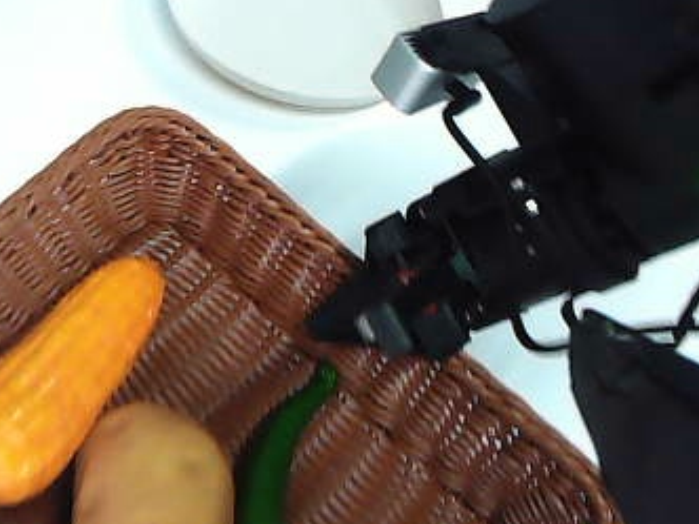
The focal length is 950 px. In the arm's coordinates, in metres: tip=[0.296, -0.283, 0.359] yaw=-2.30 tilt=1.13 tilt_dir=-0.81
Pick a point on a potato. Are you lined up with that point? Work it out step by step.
Potato: pixel (152, 520)
Spot straight below the gripper: below the picture
Error right in the picture ~ 0.003 m
Error up in the picture ~ 0.083 m
Picture right, in the arm's axes = (cos(yaw), sin(yaw)) = (cos(-2.30), sin(-2.30)) = (-0.666, -0.746)
Picture up, in the arm's axes = (-sin(yaw), cos(yaw)) = (0.746, -0.666)
Move = error right * picture right + error up * picture up = 0.003 * (-0.666, -0.746) + 0.083 * (0.746, -0.666) = (0.060, -0.058) m
New position = tip + move = (0.296, -0.283) + (0.060, -0.058) = (0.356, -0.341) m
Distance to move = sqrt(0.060**2 + (-0.058)**2) = 0.083 m
Lined up (within 0.02 m)? 0.083 >= 0.02, so no
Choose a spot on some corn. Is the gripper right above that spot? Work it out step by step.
Corn: pixel (51, 373)
Spot straight below the gripper: below the picture
Error right in the picture ~ -0.045 m
Error up in the picture ~ 0.143 m
Picture right, in the arm's axes = (cos(yaw), sin(yaw)) = (cos(-2.30), sin(-2.30)) = (-0.666, -0.746)
Picture up, in the arm's axes = (-sin(yaw), cos(yaw)) = (0.746, -0.666)
Move = error right * picture right + error up * picture up = -0.045 * (-0.666, -0.746) + 0.143 * (0.746, -0.666) = (0.137, -0.062) m
New position = tip + move = (0.296, -0.283) + (0.137, -0.062) = (0.433, -0.345) m
Distance to move = sqrt(0.137**2 + (-0.062)**2) = 0.150 m
Lined up (within 0.02 m)? 0.150 >= 0.02, so no
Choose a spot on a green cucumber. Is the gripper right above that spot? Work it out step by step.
Green cucumber: pixel (268, 512)
Spot straight below the gripper: below the picture
Error right in the picture ~ 0.054 m
Error up in the picture ~ 0.103 m
Picture right, in the arm's axes = (cos(yaw), sin(yaw)) = (cos(-2.30), sin(-2.30)) = (-0.666, -0.746)
Picture up, in the arm's axes = (-sin(yaw), cos(yaw)) = (0.746, -0.666)
Move = error right * picture right + error up * picture up = 0.054 * (-0.666, -0.746) + 0.103 * (0.746, -0.666) = (0.041, -0.109) m
New position = tip + move = (0.296, -0.283) + (0.041, -0.109) = (0.337, -0.392) m
Distance to move = sqrt(0.041**2 + (-0.109)**2) = 0.116 m
Lined up (within 0.02 m)? 0.116 >= 0.02, so no
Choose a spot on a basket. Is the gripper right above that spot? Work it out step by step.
Basket: pixel (91, 175)
Spot straight below the gripper: below the picture
Error right in the picture ~ -0.041 m
Error up in the picture ~ 0.248 m
Picture right, in the arm's axes = (cos(yaw), sin(yaw)) = (cos(-2.30), sin(-2.30)) = (-0.666, -0.746)
Picture up, in the arm's axes = (-sin(yaw), cos(yaw)) = (0.746, -0.666)
Move = error right * picture right + error up * picture up = -0.041 * (-0.666, -0.746) + 0.248 * (0.746, -0.666) = (0.212, -0.135) m
New position = tip + move = (0.296, -0.283) + (0.212, -0.135) = (0.508, -0.418) m
Distance to move = sqrt(0.212**2 + (-0.135)**2) = 0.251 m
Lined up (within 0.02 m)? 0.251 >= 0.02, so no
